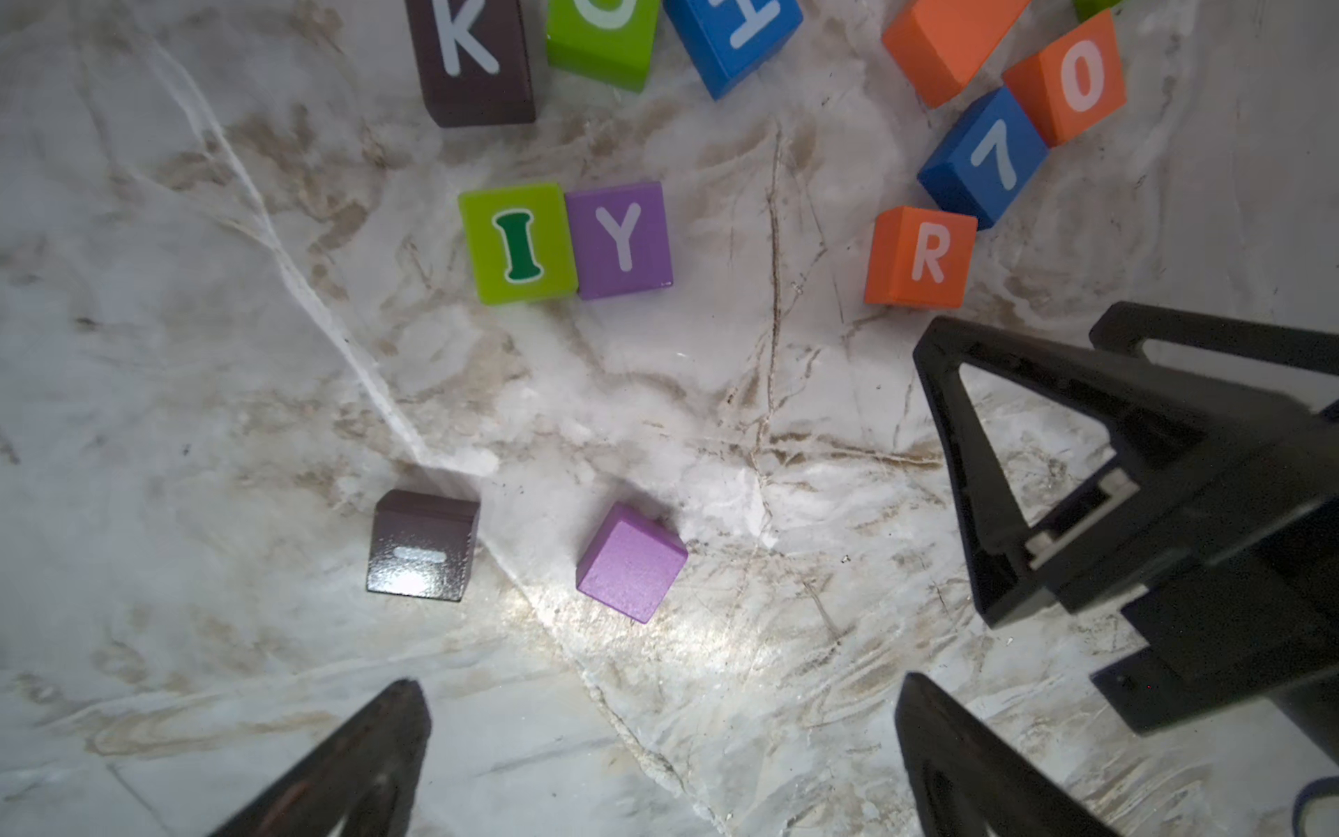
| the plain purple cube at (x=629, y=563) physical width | 3.2 centimetres |
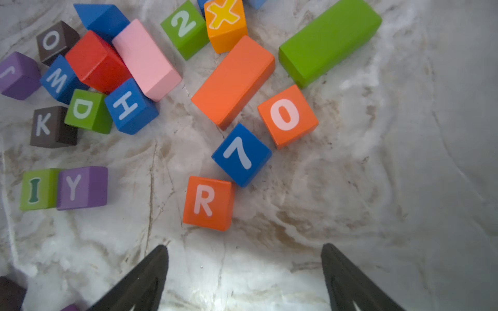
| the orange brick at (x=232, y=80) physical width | 3.2 centimetres |
